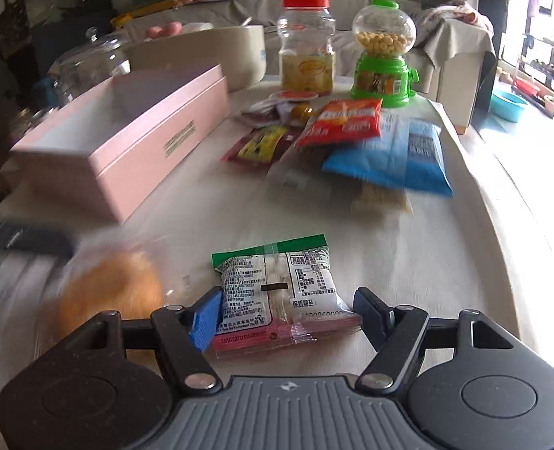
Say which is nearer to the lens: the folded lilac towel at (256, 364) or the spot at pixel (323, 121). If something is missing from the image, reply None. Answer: None
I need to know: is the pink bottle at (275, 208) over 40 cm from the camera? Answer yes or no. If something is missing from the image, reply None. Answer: None
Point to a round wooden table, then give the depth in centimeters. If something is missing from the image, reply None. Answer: None
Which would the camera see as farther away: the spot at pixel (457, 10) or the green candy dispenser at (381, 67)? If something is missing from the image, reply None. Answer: spot at pixel (457, 10)
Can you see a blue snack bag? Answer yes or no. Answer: yes
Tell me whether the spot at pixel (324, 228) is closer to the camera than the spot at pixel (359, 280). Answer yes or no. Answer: no
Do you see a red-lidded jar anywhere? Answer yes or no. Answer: yes
